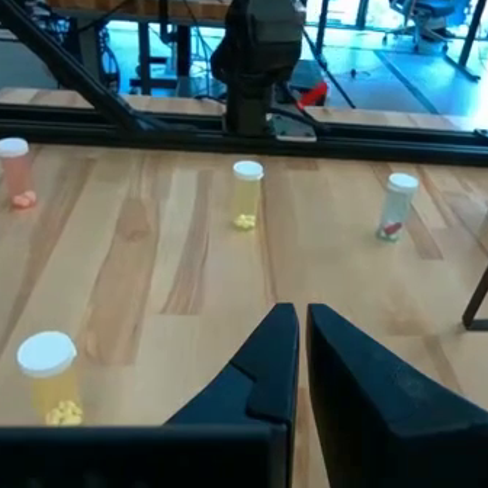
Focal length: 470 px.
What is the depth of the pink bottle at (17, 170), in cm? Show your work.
Actual span ≈ 6.5 cm
Edge pixels: (9, 139), (27, 208)
Apparent span = √((27 - 9)² + (208 - 139)²) = 71 px
Distance from the camera = focal length · actual span / apparent span = 470 · 6.5 / 71 = 43.0 cm
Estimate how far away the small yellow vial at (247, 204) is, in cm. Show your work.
Actual span ≈ 6.5 cm
Edge pixels: (246, 230), (249, 162)
Apparent span = √((249 - 246)² + (230 - 162)²) = 68 px
Distance from the camera = focal length · actual span / apparent span = 470 · 6.5 / 68 = 44.9 cm
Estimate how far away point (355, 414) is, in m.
0.07
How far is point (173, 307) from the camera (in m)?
0.36
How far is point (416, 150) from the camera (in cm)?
59.5
